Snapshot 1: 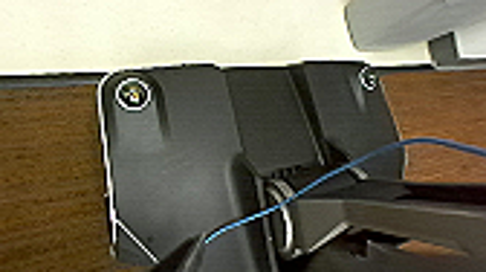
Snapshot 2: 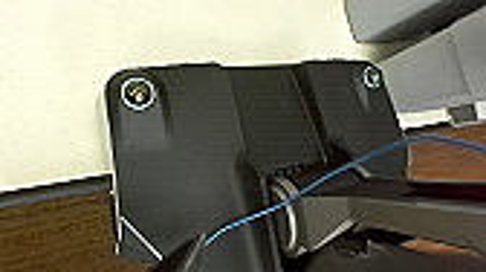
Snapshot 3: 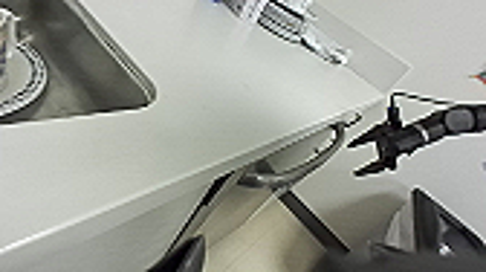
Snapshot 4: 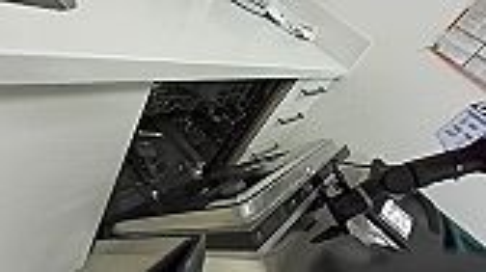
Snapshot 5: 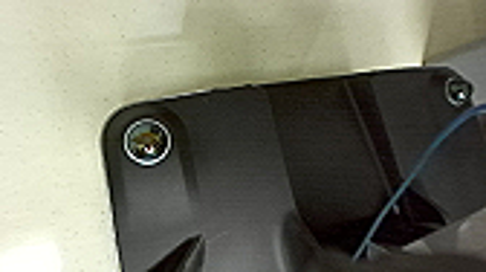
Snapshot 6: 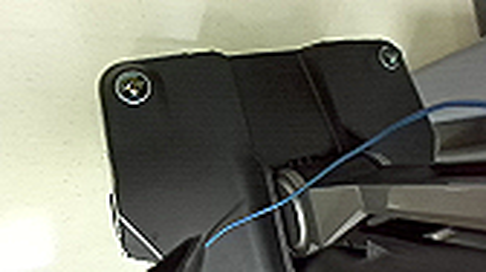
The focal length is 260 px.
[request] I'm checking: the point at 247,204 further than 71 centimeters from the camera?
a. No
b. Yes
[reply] a. No
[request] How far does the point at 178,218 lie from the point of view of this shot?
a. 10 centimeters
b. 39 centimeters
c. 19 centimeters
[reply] b. 39 centimeters
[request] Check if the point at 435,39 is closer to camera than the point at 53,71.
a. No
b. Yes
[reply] a. No
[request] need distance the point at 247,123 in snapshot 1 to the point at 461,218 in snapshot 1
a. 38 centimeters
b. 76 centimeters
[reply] a. 38 centimeters
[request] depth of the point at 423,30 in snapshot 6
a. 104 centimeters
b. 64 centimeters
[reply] a. 104 centimeters
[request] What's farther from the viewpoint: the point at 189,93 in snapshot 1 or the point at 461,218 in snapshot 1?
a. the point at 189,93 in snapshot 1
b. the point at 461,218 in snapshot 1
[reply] a. the point at 189,93 in snapshot 1
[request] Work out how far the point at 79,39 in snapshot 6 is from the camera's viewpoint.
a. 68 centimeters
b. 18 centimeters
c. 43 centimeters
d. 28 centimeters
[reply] a. 68 centimeters
